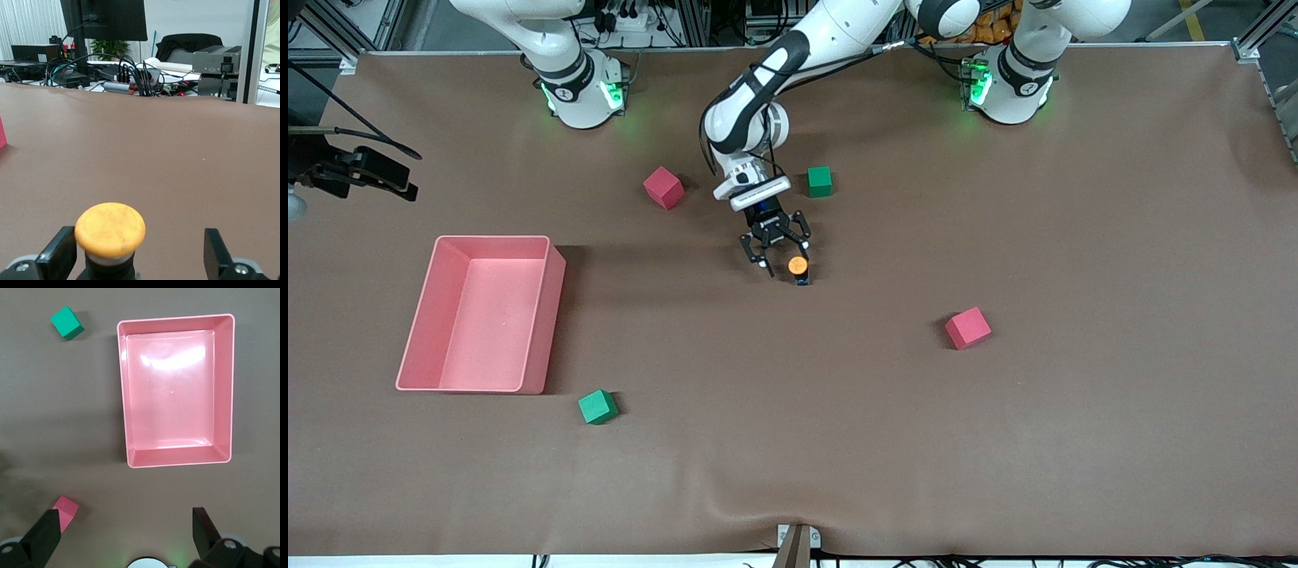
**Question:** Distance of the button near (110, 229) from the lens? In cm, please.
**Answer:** 14.2 cm

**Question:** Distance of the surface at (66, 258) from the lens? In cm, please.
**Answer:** 14.1 cm

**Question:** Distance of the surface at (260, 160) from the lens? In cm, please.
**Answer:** 36.3 cm

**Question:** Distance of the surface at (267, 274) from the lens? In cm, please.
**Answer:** 19.6 cm

